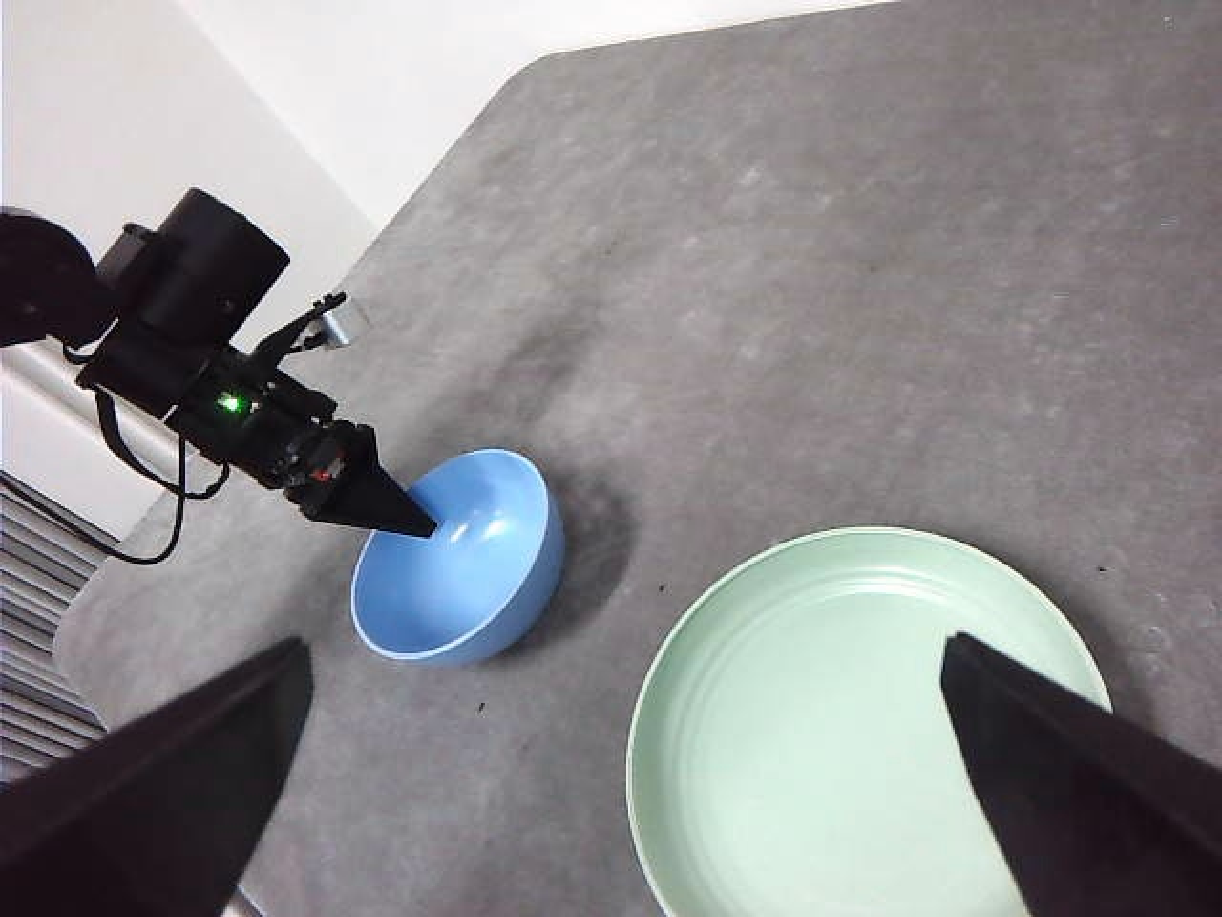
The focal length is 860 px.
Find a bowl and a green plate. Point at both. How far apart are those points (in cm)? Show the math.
Bowl: pixel (447, 597), depth ≈ 52.1 cm
Green plate: pixel (799, 778), depth ≈ 37.2 cm
Gap across the image ≈ 19.0 cm
Depth gap = 52.1 - 37.2 = 14.9 cm
Distance = sqrt(gap across the image^2 + depth gap^2) = sqrt(19.0^2 + 14.9^2) = 24.1 cm
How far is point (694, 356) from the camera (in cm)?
56.2
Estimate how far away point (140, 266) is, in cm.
42.2
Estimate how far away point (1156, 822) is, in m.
0.079
